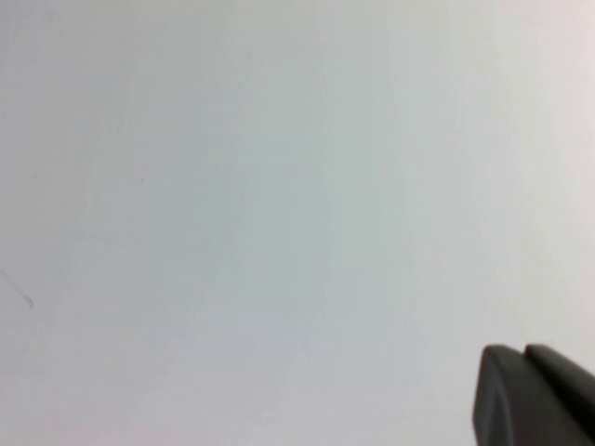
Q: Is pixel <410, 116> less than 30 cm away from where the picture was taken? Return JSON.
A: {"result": false}
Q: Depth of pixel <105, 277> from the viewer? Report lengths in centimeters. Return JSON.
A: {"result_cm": 55.7}
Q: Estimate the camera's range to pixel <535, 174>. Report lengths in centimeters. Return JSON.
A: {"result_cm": 61.3}
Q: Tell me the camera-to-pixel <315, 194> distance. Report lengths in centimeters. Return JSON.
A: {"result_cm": 58.1}
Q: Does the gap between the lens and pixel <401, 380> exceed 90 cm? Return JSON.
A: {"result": false}
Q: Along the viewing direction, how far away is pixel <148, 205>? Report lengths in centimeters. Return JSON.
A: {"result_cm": 55.8}
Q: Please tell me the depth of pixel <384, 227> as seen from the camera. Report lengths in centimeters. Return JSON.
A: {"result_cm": 59.4}
